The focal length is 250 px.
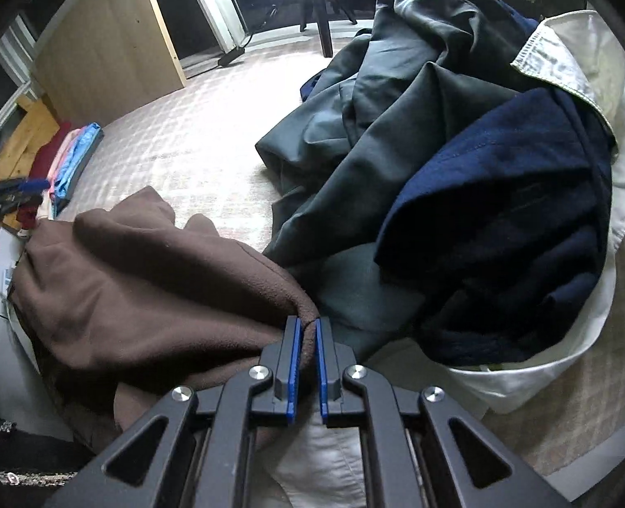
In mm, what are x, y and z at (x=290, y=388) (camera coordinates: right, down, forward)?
(-6, 40, 68)

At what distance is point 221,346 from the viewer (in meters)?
0.113

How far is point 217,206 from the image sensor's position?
0.213 meters

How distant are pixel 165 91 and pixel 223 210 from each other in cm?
44.7

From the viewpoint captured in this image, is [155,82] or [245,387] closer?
[245,387]

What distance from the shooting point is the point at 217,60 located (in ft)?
1.227

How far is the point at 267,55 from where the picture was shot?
0.337 metres

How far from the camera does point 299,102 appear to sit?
25.4 cm

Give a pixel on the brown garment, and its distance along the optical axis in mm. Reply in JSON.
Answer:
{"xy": [142, 287], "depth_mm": 137}

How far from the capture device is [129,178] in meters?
0.274

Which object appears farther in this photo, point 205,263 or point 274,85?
point 274,85

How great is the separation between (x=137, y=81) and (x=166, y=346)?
635mm

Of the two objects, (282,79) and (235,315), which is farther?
(282,79)

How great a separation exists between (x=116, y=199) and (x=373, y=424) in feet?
1.225

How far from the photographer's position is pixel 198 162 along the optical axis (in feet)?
0.807

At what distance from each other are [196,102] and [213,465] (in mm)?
427

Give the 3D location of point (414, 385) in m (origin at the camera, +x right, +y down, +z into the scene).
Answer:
(0.067, 0.084, 0.137)

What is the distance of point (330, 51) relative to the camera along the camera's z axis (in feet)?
0.979
